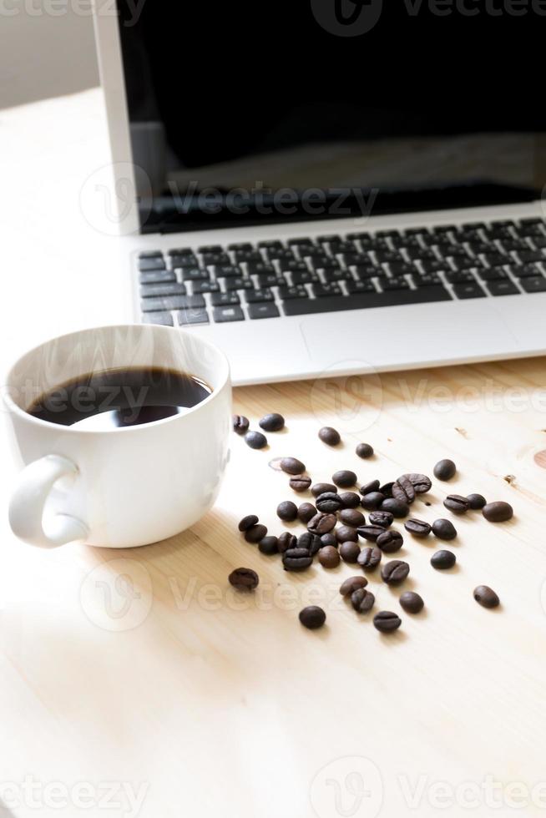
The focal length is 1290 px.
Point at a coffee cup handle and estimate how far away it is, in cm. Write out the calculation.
Location: (37, 502)
Opposite edges: (41, 457), (46, 547)
Apparent span = √((46 − 41)² + (547 − 457)²) = 90 px
True span ≈ 3.6 cm
Depth = focal length × true span ÷ apparent span = 1290 × 3.6 ÷ 90 = 51.6 cm
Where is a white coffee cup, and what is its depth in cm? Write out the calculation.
Location: (116, 458)
Opposite edges: (19, 537), (218, 350)
Apparent span = √((218 − 19)² + (537 − 350)²) = 273 px
True span ≈ 11.4 cm
Depth = focal length × true span ÷ apparent span = 1290 × 11.4 ÷ 273 = 53.9 cm
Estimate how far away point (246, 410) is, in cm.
68.1
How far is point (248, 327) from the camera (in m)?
0.722
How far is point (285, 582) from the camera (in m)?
0.559
